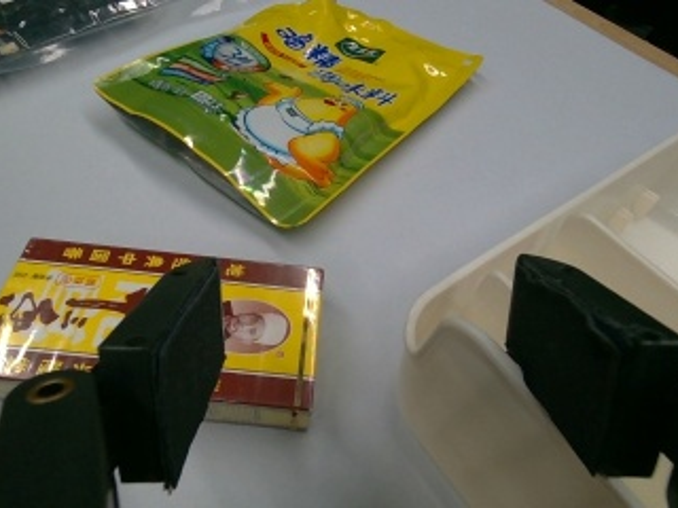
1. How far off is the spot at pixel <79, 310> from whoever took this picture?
16.6 centimetres.
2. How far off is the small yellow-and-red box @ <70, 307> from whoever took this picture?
16.6 centimetres.
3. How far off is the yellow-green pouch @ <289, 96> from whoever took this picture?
25.8 centimetres.
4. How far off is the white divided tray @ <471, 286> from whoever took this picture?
16.4 centimetres.
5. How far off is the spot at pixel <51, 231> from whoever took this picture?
21.2 centimetres.
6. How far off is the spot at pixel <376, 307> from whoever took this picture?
20.8 centimetres.
